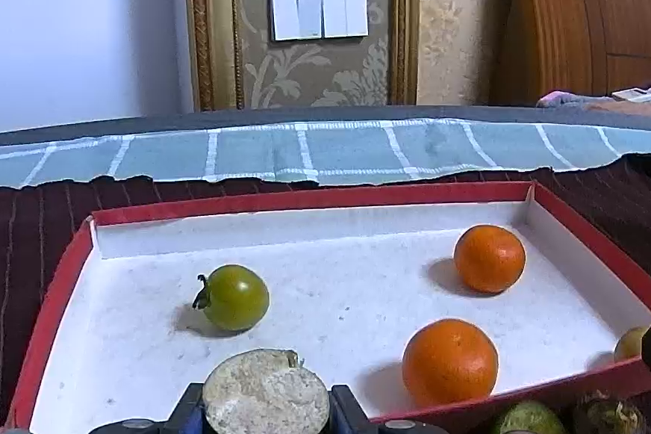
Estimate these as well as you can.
Prompt: How wide does the green tomato measure? Reply in plain English.
Response: Side to side, the width of the green tomato is about 1.4 inches.

Prompt: Is the red tray nearer to the camera than the chestnut, or the other way round? Reply in plain English.
Response: Between the chestnut and the red tray, the one that comes first in depth is the chestnut.

